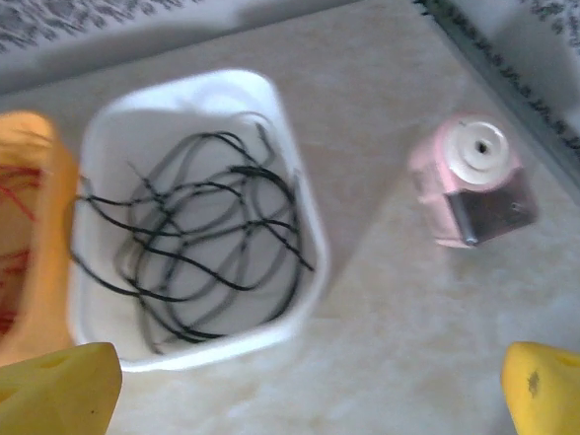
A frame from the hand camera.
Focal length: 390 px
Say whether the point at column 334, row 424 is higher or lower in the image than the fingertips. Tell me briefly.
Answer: The point at column 334, row 424 is lower in the image.
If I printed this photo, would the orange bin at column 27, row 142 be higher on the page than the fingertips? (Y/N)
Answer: Y.
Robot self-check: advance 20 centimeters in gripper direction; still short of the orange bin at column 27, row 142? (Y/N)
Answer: Y.
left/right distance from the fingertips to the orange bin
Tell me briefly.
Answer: Roughly 26.4 centimeters to the left.
